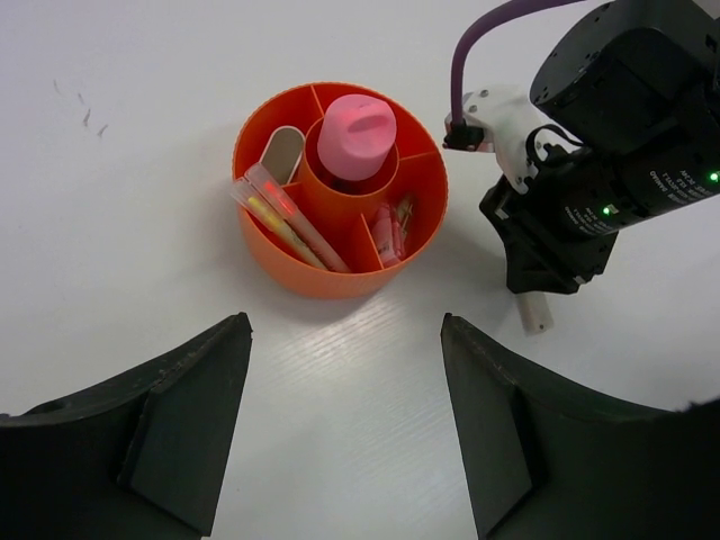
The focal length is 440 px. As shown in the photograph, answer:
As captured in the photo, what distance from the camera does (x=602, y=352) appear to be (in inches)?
16.03

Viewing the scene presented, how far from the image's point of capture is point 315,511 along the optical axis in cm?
31.4

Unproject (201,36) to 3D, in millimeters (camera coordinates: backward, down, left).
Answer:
(-422, -226, 157)

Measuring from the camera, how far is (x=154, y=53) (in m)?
0.41

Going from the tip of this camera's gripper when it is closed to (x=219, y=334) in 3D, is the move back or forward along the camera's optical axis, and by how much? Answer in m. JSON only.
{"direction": "back", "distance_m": 0.026}

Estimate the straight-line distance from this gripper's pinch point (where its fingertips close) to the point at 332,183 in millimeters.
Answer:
152

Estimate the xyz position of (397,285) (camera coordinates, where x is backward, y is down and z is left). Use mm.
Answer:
(-384, 13, -29)

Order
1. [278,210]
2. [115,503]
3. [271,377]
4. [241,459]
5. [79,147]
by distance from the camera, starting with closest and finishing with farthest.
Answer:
[115,503], [278,210], [241,459], [271,377], [79,147]

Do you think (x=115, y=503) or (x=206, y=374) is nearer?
(x=115, y=503)

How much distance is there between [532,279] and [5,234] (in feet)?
1.35

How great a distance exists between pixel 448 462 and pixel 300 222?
0.22 metres

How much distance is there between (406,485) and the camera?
33.3 centimetres

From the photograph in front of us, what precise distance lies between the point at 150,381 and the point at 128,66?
1.334 ft

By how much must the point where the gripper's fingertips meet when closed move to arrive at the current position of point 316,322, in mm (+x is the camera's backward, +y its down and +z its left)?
(-209, 23, 32)

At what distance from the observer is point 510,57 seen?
1.660 feet

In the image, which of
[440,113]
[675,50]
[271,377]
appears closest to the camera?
[675,50]

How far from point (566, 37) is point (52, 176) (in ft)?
1.24

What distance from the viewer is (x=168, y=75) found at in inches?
15.79

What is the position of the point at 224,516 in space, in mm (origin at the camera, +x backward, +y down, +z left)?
(-300, 169, 96)

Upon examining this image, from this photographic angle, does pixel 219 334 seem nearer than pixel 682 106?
Yes

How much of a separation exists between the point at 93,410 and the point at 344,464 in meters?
0.29

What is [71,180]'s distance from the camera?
0.35 m

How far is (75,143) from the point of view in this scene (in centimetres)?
36.2

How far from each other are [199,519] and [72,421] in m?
0.06

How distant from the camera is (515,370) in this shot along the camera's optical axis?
9.4 cm

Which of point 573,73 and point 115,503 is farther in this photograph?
point 573,73

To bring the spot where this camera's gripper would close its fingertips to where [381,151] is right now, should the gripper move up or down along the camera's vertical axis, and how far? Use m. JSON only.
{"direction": "up", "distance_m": 0.087}
